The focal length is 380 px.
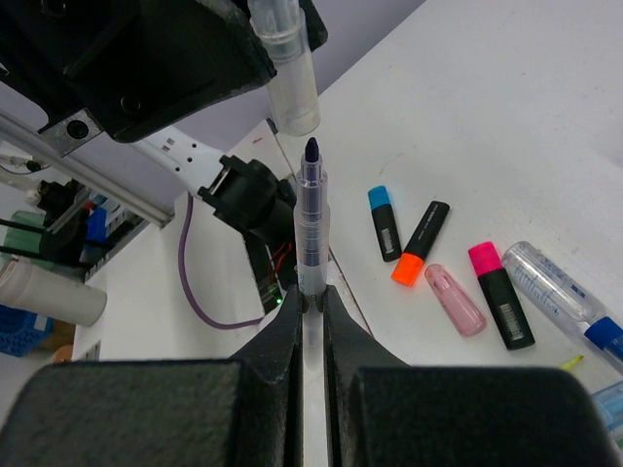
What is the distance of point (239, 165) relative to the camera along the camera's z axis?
1.503ft

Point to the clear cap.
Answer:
[290, 68]

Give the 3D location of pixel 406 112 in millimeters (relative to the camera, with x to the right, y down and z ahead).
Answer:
(127, -185, 556)

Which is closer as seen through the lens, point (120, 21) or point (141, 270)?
point (120, 21)

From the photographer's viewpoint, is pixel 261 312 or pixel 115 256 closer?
pixel 261 312

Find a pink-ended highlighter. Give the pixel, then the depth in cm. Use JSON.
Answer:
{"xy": [498, 293], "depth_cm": 35.2}

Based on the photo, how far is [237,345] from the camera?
1.747ft

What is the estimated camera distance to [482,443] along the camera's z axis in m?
0.030

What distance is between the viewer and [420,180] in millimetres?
484

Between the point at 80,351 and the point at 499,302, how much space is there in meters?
0.810

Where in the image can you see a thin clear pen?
(311, 210)

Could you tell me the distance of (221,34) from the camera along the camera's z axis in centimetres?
6.6

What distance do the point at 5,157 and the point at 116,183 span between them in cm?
78.3

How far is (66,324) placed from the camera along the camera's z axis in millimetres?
2254

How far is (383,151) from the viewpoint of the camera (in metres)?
0.546

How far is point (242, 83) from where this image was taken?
7.1 centimetres

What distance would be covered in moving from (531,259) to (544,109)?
7.87 inches

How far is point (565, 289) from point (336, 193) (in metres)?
0.326

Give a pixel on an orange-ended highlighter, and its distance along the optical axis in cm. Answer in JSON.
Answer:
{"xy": [421, 243], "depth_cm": 42.5}

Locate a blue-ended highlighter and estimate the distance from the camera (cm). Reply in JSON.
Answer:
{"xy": [385, 222], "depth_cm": 46.6}

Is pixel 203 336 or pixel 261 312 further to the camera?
pixel 203 336

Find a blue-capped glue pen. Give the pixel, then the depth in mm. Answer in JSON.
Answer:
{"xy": [560, 287], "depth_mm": 316}

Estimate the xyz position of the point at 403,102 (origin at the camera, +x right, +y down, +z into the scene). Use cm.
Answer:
(12.6, -20.4, 56.8)
